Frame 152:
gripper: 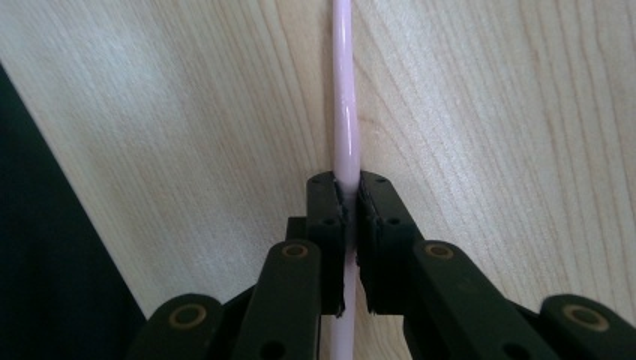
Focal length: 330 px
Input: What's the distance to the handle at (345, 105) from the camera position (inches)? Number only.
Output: 4.1
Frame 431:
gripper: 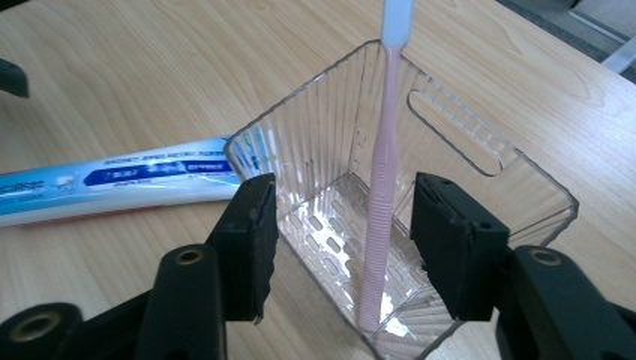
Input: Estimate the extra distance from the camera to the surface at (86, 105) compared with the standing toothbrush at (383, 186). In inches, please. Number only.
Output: 4.6
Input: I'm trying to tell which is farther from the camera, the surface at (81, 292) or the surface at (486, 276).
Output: surface at (81, 292)
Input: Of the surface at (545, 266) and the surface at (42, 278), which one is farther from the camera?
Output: surface at (42, 278)
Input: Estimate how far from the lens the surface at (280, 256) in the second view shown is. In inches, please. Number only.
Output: 8.8
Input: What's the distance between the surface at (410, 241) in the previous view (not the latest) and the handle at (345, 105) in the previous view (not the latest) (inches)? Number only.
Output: 1.9
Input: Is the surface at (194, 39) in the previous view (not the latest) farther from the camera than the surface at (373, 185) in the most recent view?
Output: no
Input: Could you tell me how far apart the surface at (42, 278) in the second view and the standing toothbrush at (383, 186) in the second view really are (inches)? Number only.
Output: 9.1
